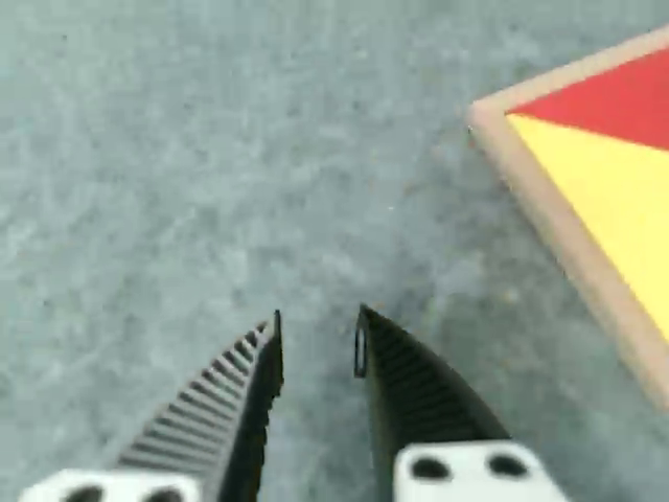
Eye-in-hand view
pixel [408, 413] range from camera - 8.9 centimeters
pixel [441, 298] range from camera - 14.8 centimeters
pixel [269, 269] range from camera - 16.1 centimeters
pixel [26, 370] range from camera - 16.1 centimeters
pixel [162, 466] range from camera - 7.6 centimeters
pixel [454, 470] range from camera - 7.2 centimeters
